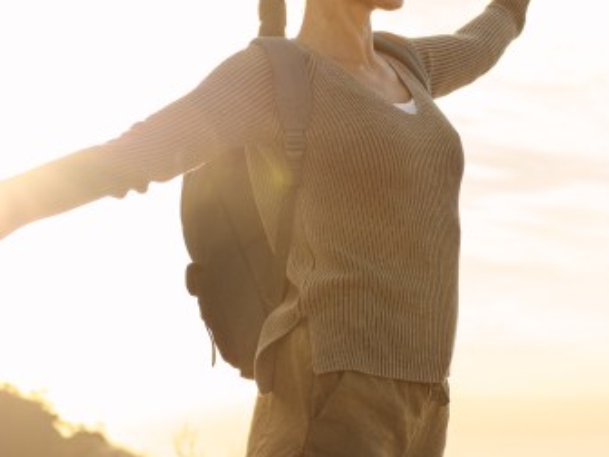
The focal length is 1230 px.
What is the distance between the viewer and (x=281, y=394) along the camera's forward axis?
2.27 m

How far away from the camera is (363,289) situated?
7.49ft

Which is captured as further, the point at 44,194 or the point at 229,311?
the point at 229,311

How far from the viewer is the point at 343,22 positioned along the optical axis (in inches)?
104

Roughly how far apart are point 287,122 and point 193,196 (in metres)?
0.30

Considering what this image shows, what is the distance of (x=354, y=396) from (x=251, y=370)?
31 cm

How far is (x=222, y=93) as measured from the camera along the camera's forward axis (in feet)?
7.52

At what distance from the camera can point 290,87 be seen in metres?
2.34

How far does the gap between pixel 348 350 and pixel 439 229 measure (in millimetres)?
359

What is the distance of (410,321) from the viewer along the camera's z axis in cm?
232

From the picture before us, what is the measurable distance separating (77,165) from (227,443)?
20.7 ft

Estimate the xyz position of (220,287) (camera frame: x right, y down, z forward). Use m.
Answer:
(-0.17, 0.12, 2.48)

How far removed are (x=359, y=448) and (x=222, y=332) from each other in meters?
0.44

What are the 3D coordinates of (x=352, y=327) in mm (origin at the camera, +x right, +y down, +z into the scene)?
(89, 180, 2239)

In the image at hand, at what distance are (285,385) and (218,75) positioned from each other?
0.59 metres

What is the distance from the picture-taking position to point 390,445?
2.27m

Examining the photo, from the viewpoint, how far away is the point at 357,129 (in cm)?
235

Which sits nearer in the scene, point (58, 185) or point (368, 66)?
point (58, 185)

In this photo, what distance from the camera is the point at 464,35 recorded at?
10.9 ft

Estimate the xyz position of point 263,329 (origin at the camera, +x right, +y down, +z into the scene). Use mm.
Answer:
(-76, 192, 2348)
